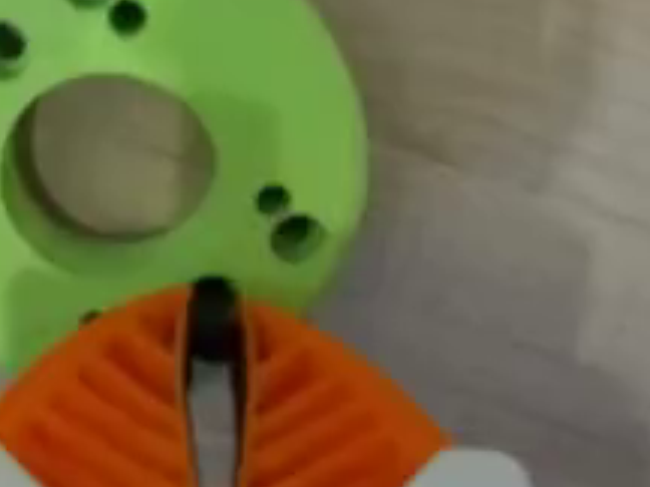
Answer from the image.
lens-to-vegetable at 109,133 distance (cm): 20.8
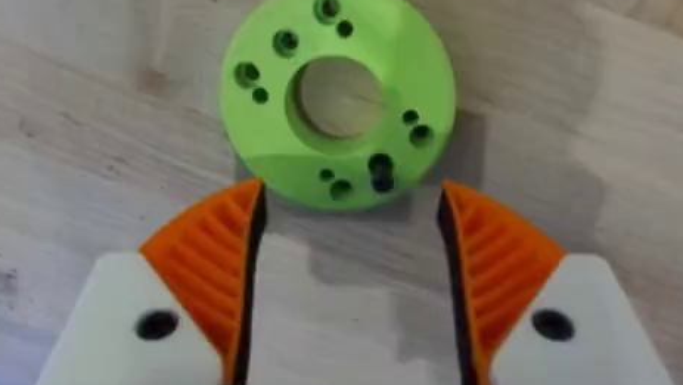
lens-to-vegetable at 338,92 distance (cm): 22.3
